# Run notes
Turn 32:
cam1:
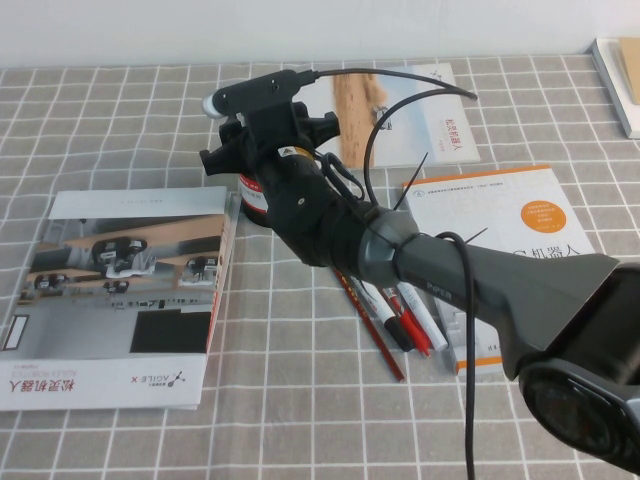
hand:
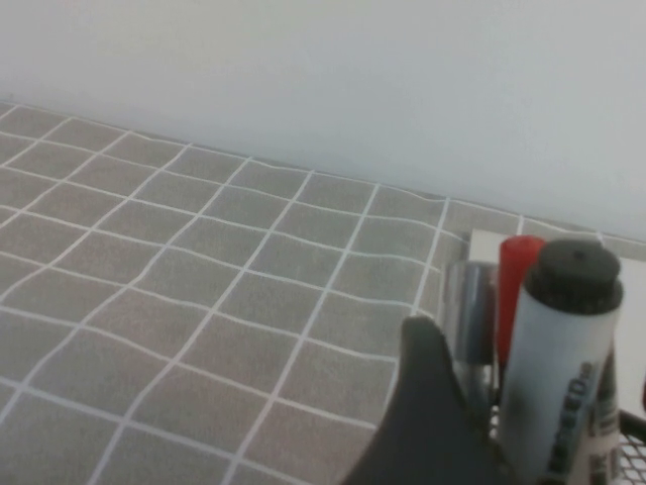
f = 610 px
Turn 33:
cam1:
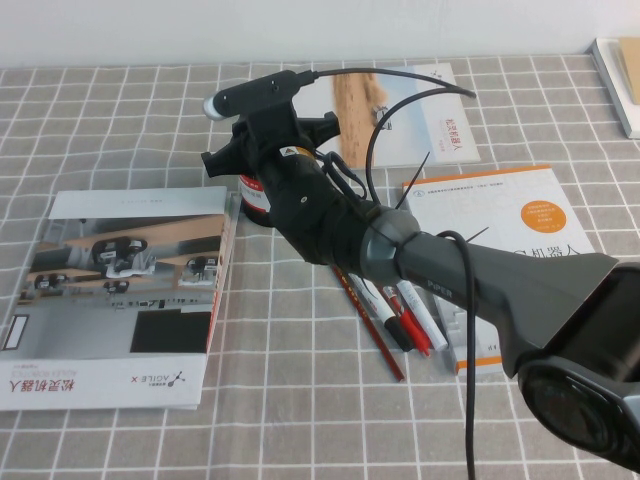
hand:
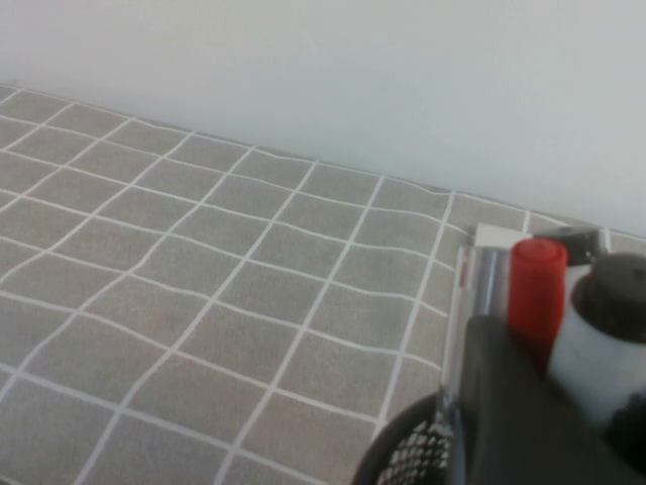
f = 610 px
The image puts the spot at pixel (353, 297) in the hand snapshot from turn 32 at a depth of 331 millimeters.
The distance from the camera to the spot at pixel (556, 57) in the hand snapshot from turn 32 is 356 millimeters.
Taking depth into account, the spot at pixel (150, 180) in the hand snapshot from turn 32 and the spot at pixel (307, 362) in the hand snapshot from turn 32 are 191 millimeters apart.
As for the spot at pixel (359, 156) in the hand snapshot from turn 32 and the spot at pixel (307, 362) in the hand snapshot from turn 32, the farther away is the spot at pixel (359, 156) in the hand snapshot from turn 32.
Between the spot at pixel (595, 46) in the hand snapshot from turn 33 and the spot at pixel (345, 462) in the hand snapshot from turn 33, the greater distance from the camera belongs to the spot at pixel (595, 46) in the hand snapshot from turn 33.
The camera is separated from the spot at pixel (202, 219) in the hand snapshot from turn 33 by 365 millimeters.
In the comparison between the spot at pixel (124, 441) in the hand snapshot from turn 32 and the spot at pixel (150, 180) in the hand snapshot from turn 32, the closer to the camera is the spot at pixel (124, 441) in the hand snapshot from turn 32.
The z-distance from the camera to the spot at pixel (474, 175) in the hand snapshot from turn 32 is 420 millimeters.
